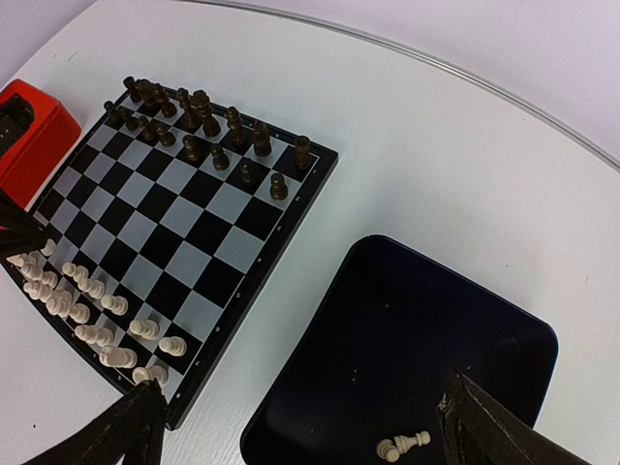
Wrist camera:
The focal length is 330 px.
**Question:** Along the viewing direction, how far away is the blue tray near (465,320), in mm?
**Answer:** 257

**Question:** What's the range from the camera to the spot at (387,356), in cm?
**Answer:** 24.9

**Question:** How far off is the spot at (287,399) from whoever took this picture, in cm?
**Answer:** 23.7

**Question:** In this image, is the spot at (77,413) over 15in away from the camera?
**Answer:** no

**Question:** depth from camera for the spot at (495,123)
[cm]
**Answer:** 34.3

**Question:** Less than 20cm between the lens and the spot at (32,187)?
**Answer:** no

